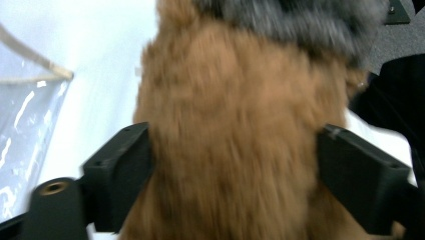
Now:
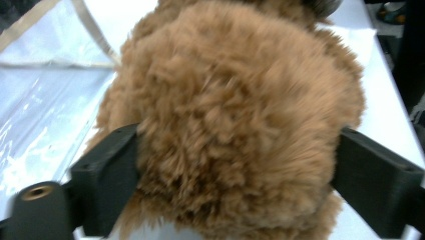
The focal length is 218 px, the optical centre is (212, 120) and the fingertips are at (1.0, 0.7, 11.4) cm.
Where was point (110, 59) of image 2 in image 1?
[53, 73]
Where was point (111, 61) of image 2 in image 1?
[54, 74]
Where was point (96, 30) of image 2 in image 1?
[27, 51]
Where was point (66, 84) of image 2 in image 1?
[13, 103]
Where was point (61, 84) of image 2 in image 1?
[8, 103]
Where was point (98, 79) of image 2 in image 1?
[45, 95]
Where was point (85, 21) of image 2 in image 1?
[13, 47]
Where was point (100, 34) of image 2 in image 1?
[33, 53]
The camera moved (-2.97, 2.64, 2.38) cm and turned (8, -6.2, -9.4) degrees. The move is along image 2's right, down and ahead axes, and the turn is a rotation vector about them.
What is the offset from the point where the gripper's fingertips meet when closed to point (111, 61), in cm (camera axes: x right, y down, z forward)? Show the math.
Same point in image 1: (54, 74)
Lens distortion: small
Corrected for the turn = (54, 74) rotated by (-8, 6.2, 9.4) degrees = (97, 86)
Parallax in y = 86 - 61 = 25 px
Pixels from centre = 86 - 120 = -34 px
Depth = (focal length * move down - pixels from centre * move ahead) / parallax = (218 * 2.64 - (-34) * 2.38) / 25 = (575.52 - (-80.92)) / 25 = 656.44 / 25 = 26.3 cm
Right of the camera = (x - centre x) * depth / focal length = (111 - 212) * 26.3 / 218 = -12.2 cm
Down from the camera = (y - centre y) * depth / focal length = (61 - 120) * 26.3 / 218 = -7.1 cm
Offset = (right, down, depth) - fingertips = (-12.2, -7.1, 26.3) - (1.0, 0.7, 11.4) = (-13.2, -7.8, 14.9) cm
Between the fingers? no
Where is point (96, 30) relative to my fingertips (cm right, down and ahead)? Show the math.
Same point in image 1: (27, 51)
Lens distortion: small
Corrected for the turn = (27, 51) rotated by (-8, 6.2, 9.4) degrees = (80, 63)
Parallax in y = 63 - 30 = 33 px
Pixels from centre = 63 - 120 = -57 px
Depth = (focal length * move down - pixels from centre * move ahead) / parallax = (218 * 2.64 - (-57) * 2.38) / 33 = (575.52 - (-135.66)) / 33 = 711.18 / 33 = 21.6 cm
Right of the camera = (x - centre x) * depth / focal length = (96 - 212) * 21.6 / 218 = -11.5 cm
Down from the camera = (y - centre y) * depth / focal length = (30 - 120) * 21.6 / 218 = -8.9 cm
Offset = (right, down, depth) - fingertips = (-11.5, -8.9, 21.6) - (1.0, 0.7, 11.4) = (-12.5, -9.6, 10.2) cm
Between the fingers? no
